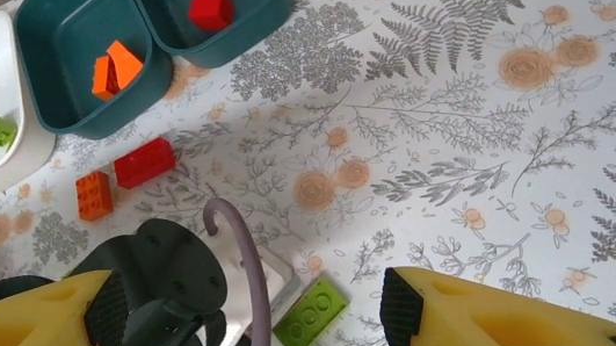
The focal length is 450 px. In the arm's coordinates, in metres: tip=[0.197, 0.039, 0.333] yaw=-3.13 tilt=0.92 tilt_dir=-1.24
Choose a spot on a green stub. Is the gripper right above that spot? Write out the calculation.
Green stub: pixel (320, 303)
Where the gripper would land: (407, 307)
Gap right in the picture ≈ -0.068 m
Gap up in the picture ≈ 0.006 m
Picture right, in the arm's axes = (cos(yaw), sin(yaw)) = (cos(-3.13), sin(-3.13)) = (-1.000, -0.012)
Picture up, in the arm's axes = (-sin(yaw), cos(yaw)) = (0.012, -1.000)
Move = gap right × picture right + gap up × picture up = -0.068 × (-1.000, -0.012) + 0.006 × (0.012, -1.000) = (0.068, -0.005) m
Goal = tip + move = (0.197, 0.039) + (0.068, -0.005) = (0.265, 0.034) m
Distance to move = √(0.068² + (-0.005)²) = 0.068 m
Lined up (within 0.02 m)? 0.068 ≥ 0.02, so no
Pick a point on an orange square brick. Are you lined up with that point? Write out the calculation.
Orange square brick: pixel (94, 187)
Where the gripper would land: (407, 307)
Gap right in the picture ≈ -0.312 m
Gap up in the picture ≈ 0.134 m
Picture right, in the arm's axes = (cos(yaw), sin(yaw)) = (cos(-3.13), sin(-3.13)) = (-1.000, -0.012)
Picture up, in the arm's axes = (-sin(yaw), cos(yaw)) = (0.012, -1.000)
Move = gap right × picture right + gap up × picture up = -0.312 × (-1.000, -0.012) + 0.134 × (0.012, -1.000) = (0.314, -0.130) m
Goal = tip + move = (0.197, 0.039) + (0.314, -0.130) = (0.511, -0.091) m
Distance to move = √(0.314² + (-0.130)²) = 0.340 m
Lined up (within 0.02 m)? 0.340 ≥ 0.02, so no
